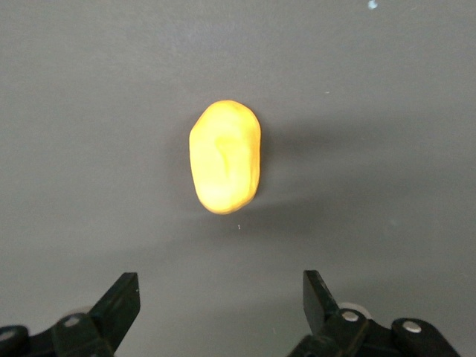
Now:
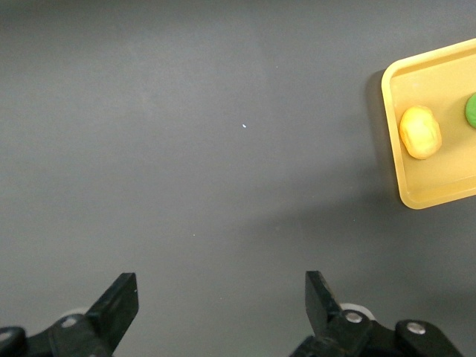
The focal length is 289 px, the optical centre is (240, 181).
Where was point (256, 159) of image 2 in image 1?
[381, 83]
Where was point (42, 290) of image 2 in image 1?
out of view
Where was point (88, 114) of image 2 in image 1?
out of view
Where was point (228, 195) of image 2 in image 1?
[314, 155]
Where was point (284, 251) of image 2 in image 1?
[397, 260]
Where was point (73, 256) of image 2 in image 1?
[8, 253]
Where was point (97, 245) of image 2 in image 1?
[54, 236]
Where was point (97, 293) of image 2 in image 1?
[58, 314]
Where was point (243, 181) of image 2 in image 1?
[348, 129]
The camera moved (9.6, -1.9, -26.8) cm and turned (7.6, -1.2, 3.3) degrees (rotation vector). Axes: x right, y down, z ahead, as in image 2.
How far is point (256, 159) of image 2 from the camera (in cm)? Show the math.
Match in image 1: (381, 83)
Lens distortion: small
Without the rotation = (381, 83) rotated by (-7.6, 1.2, -3.3) degrees = (379, 116)
Parallax in x = 379 - 256 = 123 px
Pixels from centre = 379 - 240 = 139 px
Depth = (focal length × move right - pixels from centre × move ahead) / parallax = (289 × 9.6 - 139 × (-26.8)) / 123 = (2774.4 - (-3725.2)) / 123 = 6499.6 / 123 = 52.8 cm
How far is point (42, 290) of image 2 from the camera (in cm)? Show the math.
Match in image 1: out of view, so can't triangulate
Depth by eye ≈ 57.0 cm
